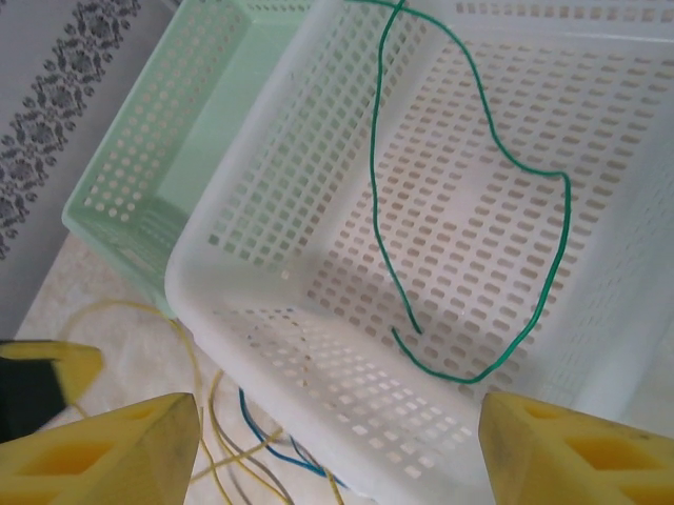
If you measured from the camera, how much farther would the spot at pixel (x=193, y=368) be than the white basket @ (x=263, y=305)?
7.8 centimetres

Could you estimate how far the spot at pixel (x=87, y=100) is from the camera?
61.8 centimetres

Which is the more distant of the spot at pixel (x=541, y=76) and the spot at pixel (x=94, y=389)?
the spot at pixel (x=94, y=389)

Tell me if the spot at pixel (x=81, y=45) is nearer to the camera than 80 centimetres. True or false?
true

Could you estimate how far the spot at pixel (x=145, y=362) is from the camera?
42.7 centimetres

